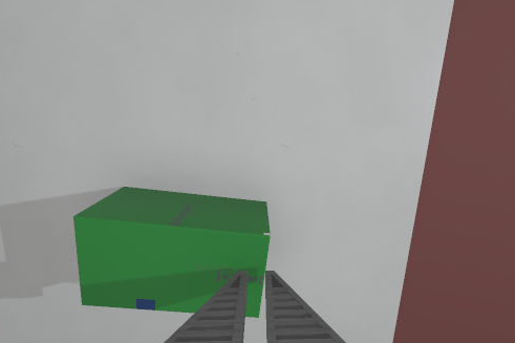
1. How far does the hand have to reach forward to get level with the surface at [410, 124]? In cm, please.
6.1 centimeters.
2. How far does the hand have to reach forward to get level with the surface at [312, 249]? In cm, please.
6.5 centimeters.
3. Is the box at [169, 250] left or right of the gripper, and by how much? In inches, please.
Left 1.7 inches.
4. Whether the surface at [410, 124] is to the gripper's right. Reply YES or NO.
YES.
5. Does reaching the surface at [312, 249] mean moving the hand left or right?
Right.
